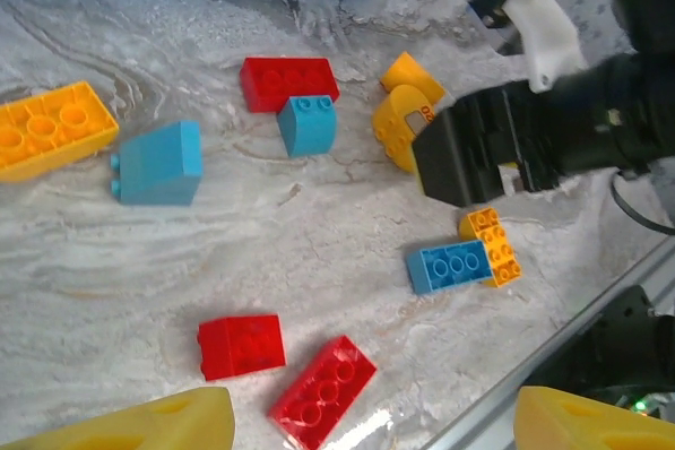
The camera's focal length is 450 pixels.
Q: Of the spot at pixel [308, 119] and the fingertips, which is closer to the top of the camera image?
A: the spot at pixel [308, 119]
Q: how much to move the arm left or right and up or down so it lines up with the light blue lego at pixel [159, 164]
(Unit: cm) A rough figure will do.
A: left: 11, up: 1
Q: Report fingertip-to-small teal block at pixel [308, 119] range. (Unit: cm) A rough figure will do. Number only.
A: 24
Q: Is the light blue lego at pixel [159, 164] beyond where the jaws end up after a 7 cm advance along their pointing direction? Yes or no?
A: yes
